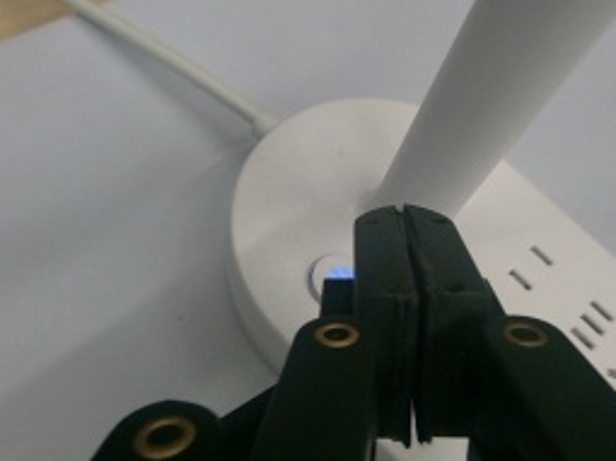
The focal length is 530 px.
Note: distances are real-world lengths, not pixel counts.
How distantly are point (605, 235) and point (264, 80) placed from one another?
15.2 cm

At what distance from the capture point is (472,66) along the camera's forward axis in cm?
9.3

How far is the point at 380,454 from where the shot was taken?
133mm

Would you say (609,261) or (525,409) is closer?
(525,409)

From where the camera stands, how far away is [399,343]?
0.08m

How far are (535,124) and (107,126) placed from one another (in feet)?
0.58

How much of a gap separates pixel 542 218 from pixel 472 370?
0.11 meters

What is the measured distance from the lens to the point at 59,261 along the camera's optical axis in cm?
16.8

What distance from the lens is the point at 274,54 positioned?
0.727 feet

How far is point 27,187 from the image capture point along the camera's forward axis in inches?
7.01

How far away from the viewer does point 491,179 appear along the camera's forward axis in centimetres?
16.9

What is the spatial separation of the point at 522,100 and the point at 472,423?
57 millimetres

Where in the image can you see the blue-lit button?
[334, 276]

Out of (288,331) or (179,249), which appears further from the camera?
(179,249)

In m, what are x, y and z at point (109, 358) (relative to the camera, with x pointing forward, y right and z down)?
(0.158, -0.057, 0.037)

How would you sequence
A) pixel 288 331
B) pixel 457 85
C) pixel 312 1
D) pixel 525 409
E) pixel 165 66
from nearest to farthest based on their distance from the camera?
pixel 525 409, pixel 457 85, pixel 288 331, pixel 165 66, pixel 312 1

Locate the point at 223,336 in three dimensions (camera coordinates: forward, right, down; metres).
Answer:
(0.165, -0.026, 0.033)

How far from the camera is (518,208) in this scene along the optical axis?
0.542 feet
